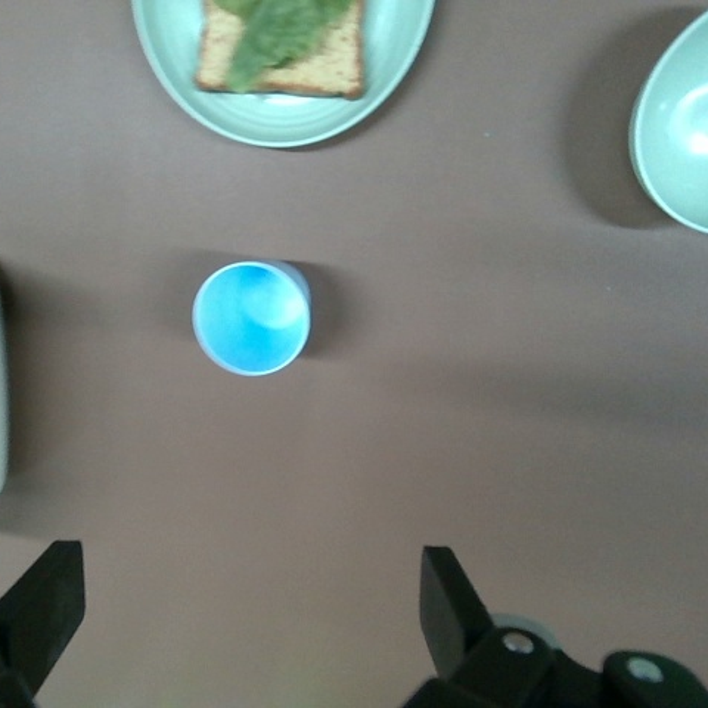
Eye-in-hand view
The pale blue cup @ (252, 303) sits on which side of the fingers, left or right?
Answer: Left, no doubt.
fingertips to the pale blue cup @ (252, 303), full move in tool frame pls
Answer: Move the gripper 0.8 in to the left, 3.2 in up and 11.7 in forward.
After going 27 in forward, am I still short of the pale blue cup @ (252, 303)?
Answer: No.
